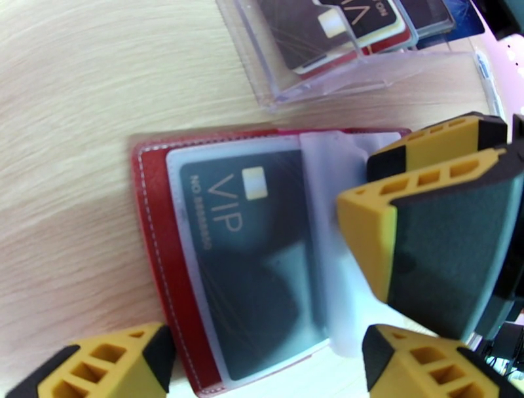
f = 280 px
Forward distance along the approach axis, fingertips to the card holder at pixel (152, 216) in mm?
~17 millimeters.

Current distance from fingertips to the black card at pixel (255, 261) in mm?
~30 millimeters.

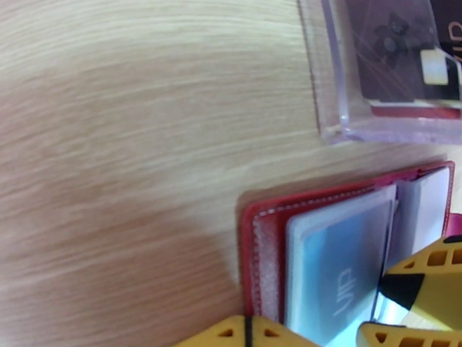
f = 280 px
Forward distance along the approach axis, fingertips to the red wallet at pixel (269, 248) in mm?
~12 millimeters.

Current distance from fingertips to the black VIP card at pixel (402, 39) in mm?
~109 millimeters.

